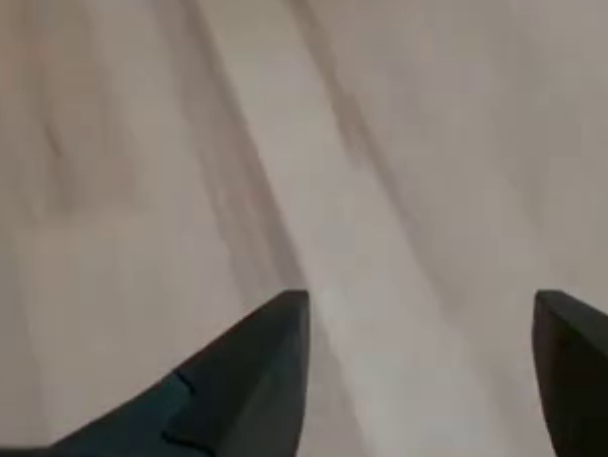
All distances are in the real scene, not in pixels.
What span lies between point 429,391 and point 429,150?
0.10m

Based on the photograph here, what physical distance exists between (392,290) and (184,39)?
140 millimetres

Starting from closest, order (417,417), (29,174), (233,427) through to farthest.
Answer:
(233,427) → (417,417) → (29,174)

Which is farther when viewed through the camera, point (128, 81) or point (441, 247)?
point (128, 81)

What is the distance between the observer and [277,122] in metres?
0.27

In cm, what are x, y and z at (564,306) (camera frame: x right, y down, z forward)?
(3.9, 1.2, 9.5)

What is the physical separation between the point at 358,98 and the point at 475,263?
0.285 feet

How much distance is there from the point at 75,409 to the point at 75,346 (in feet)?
0.07

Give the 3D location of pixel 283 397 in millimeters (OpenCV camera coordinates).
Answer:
(-2, 22, 87)

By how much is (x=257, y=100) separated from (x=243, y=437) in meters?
0.22

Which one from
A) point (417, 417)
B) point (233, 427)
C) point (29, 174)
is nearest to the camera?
point (233, 427)

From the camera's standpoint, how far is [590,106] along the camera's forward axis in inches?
11.33

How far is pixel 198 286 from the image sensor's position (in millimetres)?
236

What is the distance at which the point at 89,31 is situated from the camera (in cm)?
28.1

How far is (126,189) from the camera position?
0.822ft

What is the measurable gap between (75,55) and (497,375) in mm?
209

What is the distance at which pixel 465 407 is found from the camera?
22.5 centimetres

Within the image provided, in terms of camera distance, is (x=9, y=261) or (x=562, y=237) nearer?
(x=9, y=261)

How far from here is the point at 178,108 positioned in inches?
10.55

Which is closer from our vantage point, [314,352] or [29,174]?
[314,352]

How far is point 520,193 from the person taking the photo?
0.26 m

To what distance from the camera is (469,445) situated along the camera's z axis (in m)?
0.22

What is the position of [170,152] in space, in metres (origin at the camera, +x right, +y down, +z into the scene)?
(-0.051, -0.030, 0.259)
